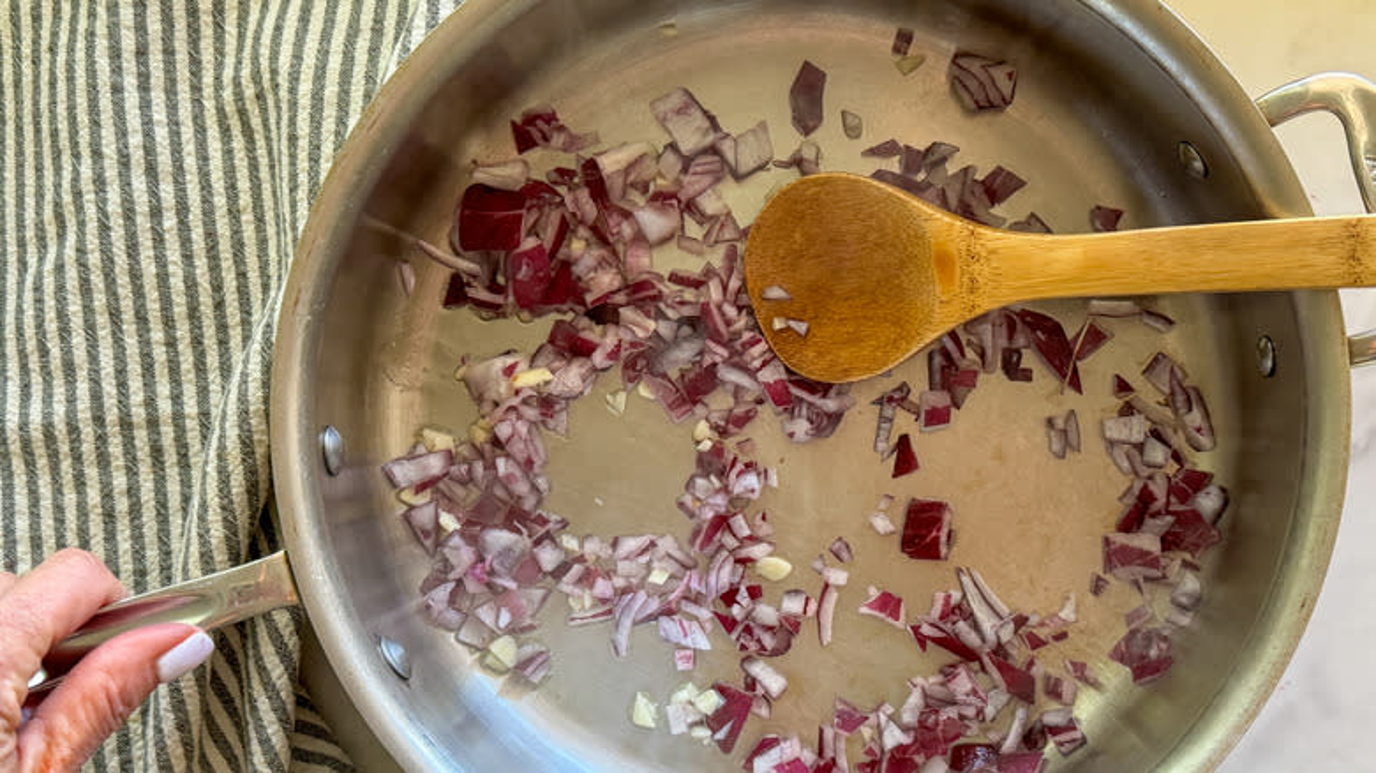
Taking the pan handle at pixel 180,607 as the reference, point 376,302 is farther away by 6.9 cm.
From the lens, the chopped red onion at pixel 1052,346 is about 41.1 cm away.
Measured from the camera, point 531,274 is 41.1 cm away.
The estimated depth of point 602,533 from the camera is 41.6 cm.
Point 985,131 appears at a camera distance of 42.0 cm.
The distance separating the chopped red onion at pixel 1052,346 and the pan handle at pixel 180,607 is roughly 27.6 cm.
